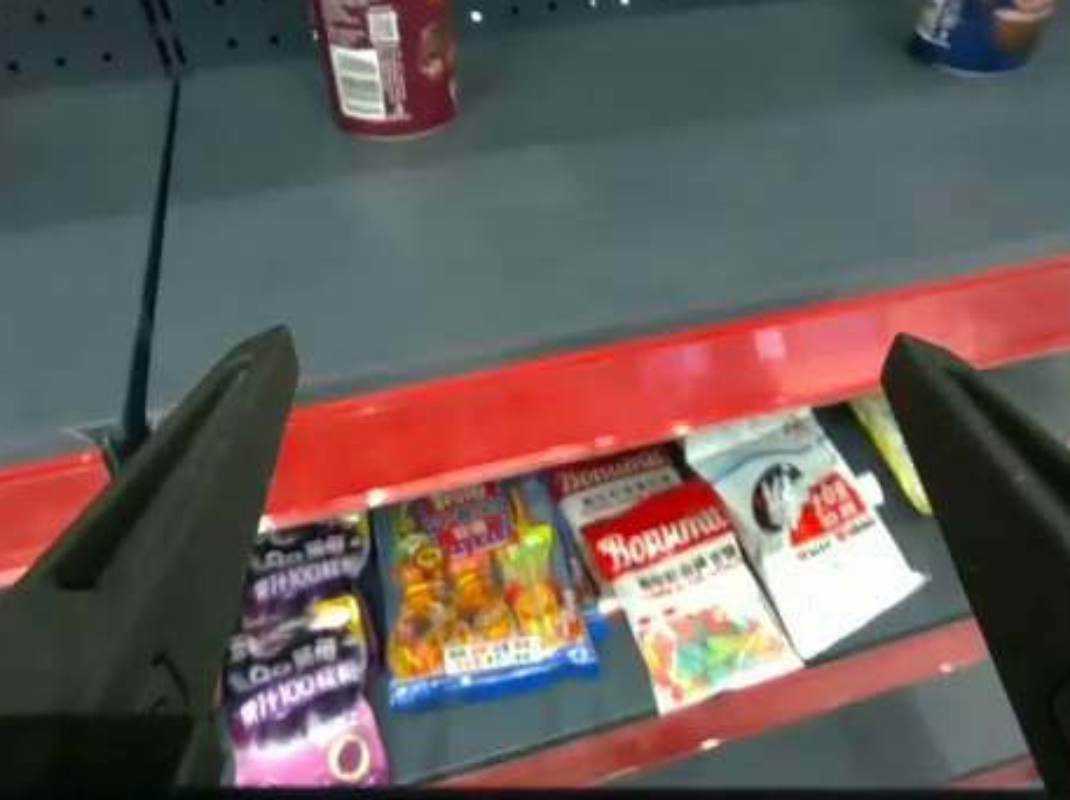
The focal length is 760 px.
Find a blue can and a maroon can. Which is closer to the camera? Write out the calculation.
Blue can: at (1010, 12), depth ~ 40.2 cm
Maroon can: at (380, 1), depth ~ 33.7 cm
Compare the depths: 33.7 < 40.2
Closer: maroon can
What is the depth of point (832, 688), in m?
0.63
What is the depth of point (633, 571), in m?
0.63
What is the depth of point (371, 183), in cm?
35.7
